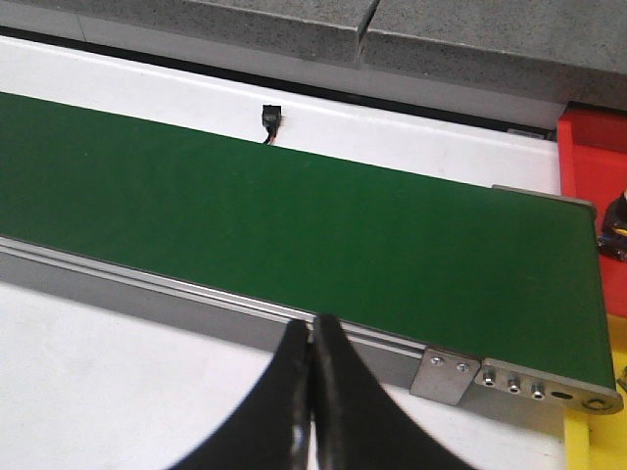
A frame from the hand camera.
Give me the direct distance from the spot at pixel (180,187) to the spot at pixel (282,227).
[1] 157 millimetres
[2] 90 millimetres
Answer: [2] 90 millimetres
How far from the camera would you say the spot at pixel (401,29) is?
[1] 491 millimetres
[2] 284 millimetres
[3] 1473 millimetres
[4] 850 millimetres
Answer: [1] 491 millimetres
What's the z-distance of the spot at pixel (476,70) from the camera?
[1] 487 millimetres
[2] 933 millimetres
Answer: [1] 487 millimetres
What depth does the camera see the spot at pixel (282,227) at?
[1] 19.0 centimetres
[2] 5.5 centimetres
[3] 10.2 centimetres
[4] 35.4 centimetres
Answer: [4] 35.4 centimetres
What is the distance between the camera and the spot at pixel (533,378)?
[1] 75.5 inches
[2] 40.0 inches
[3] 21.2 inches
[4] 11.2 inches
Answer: [4] 11.2 inches
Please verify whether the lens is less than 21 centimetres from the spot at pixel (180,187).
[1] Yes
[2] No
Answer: [2] No
